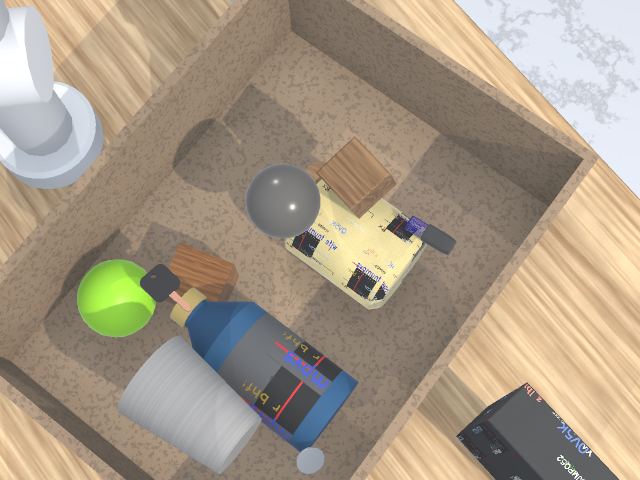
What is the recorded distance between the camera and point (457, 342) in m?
0.65

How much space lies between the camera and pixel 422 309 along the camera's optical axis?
2.528 feet

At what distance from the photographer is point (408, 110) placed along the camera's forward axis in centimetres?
81.9

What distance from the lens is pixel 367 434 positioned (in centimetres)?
74.3

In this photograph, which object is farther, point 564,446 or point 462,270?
point 462,270

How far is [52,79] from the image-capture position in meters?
0.69

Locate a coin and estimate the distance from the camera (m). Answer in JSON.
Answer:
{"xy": [310, 460], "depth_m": 0.672}

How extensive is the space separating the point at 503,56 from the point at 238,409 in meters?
0.41

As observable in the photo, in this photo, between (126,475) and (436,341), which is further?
(436,341)

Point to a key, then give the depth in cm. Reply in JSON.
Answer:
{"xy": [163, 285], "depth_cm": 70.3}

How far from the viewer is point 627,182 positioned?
1454mm

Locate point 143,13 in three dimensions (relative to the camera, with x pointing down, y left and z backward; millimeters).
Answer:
(-212, 165, -855)

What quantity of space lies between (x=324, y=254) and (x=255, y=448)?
6.66 inches

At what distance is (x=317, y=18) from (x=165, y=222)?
0.720 ft

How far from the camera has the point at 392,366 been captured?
0.76 meters

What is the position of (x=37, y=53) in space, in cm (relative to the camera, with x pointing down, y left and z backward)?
(-13.5, 20.4, -66.1)

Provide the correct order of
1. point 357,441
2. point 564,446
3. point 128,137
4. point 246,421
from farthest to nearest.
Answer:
point 357,441 > point 128,137 > point 246,421 > point 564,446

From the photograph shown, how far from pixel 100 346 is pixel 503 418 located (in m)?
0.35

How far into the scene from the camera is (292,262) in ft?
2.57
